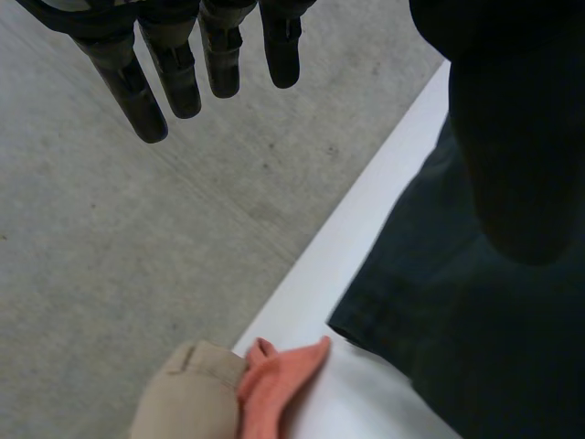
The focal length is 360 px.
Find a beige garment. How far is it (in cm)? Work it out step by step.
Position in the image: (189, 401)
Edge pixels: (147, 387), (236, 399)
Size in the image = √((236 - 147)² + (399 - 387)²) = 90 px
Real size ≈ 9.1 cm
Distance from the camera = focal length × real size / size in the image = 360 × 9.1 / 90 = 36.4 cm
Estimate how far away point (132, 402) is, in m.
0.550
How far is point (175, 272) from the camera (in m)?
0.585
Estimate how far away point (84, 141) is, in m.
0.555
